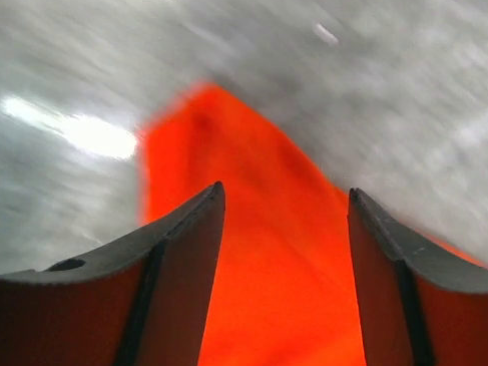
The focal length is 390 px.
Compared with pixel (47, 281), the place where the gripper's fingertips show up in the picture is higher.
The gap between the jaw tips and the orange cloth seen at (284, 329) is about 162 mm.
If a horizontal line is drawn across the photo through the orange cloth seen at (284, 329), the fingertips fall above it.
